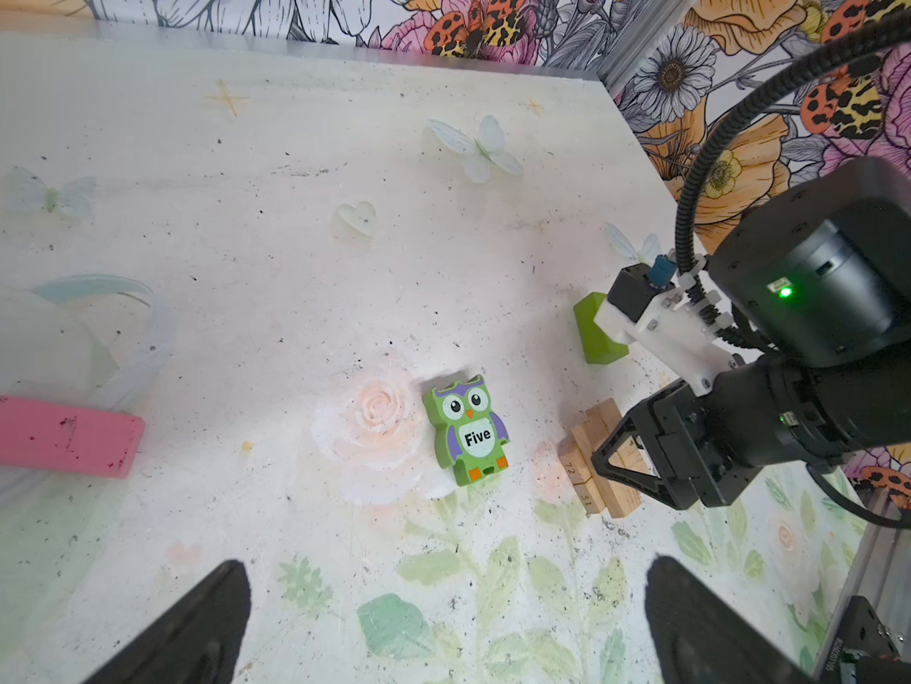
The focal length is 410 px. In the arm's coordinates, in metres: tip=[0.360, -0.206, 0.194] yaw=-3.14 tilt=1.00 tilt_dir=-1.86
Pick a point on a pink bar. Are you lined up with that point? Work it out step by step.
Pink bar: pixel (56, 435)
Going straight down, the gripper lands at: (318, 581)
Offset right in the image ≈ -0.137 m
Offset up in the image ≈ 0.060 m
Image right, in the arm's axes = (cos(yaw), sin(yaw)) = (cos(-3.14), sin(-3.14)) = (-1.000, -0.002)
Image up, in the arm's axes = (-sin(yaw), cos(yaw)) = (0.002, -1.000)
Move = offset right × image right + offset up × image up = -0.137 × (-1.000, -0.002) + 0.060 × (0.002, -1.000) = (0.137, -0.060) m
New position = tip + move = (0.360, -0.206) + (0.137, -0.060) = (0.497, -0.266) m
Distance to move = √(0.137² + (-0.060)²) = 0.150 m
Lined up (within 0.02 m)? 0.150 ≥ 0.02, so no
